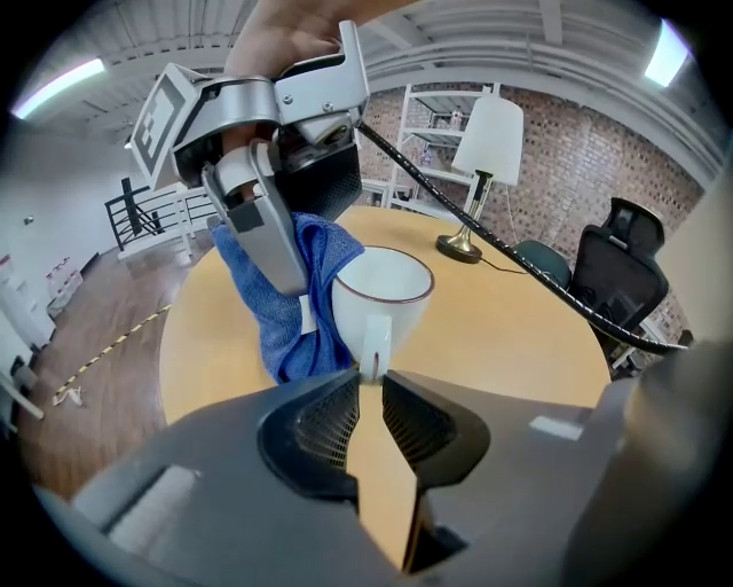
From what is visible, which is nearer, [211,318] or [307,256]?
[307,256]

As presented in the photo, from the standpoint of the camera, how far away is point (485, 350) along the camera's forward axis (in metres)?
0.189

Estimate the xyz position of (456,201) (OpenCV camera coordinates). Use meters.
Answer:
(1.127, -1.123, 1.946)

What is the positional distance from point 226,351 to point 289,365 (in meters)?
0.090

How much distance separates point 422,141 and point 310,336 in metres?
2.773

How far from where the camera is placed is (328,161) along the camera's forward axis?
4.66 inches

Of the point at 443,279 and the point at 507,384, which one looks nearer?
the point at 507,384

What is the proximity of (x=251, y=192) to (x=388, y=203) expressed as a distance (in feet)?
7.098

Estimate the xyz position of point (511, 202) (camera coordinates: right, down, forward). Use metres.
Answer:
(1.571, -0.950, 1.466)

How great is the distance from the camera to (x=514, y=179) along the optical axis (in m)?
0.264

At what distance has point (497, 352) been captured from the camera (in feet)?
0.614

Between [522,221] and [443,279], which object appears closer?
[443,279]

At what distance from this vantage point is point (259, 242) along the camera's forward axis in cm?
9.1

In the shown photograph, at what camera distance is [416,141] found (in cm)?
190.7

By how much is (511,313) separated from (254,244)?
1.201 feet

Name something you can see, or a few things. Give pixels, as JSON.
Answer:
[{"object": "mug", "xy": [384, 297]}, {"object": "black cable", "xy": [501, 244]}]

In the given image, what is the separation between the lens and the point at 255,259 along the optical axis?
0.095 metres

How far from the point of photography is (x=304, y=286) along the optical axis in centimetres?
10.8
